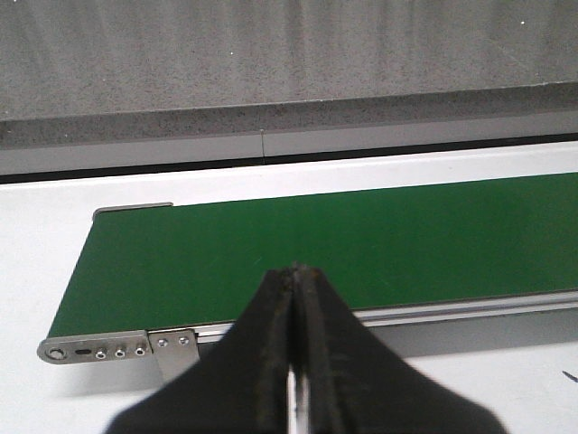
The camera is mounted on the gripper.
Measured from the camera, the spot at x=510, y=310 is 13.8 in away.
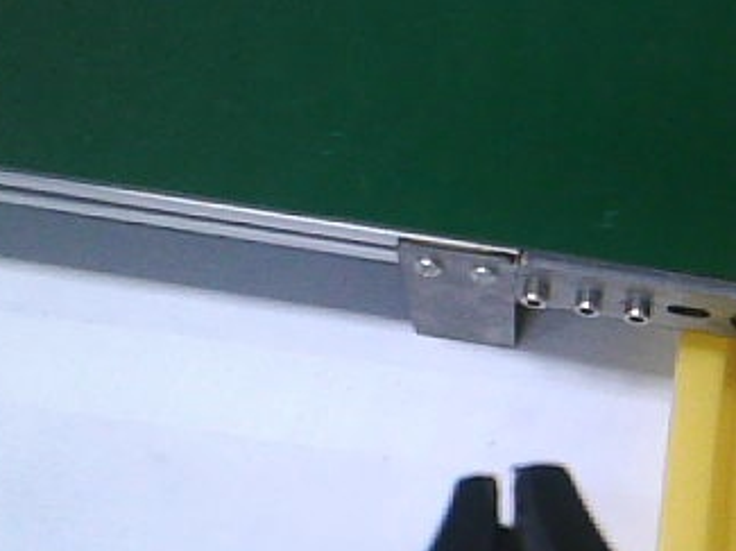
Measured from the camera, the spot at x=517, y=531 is 3.9 in away.
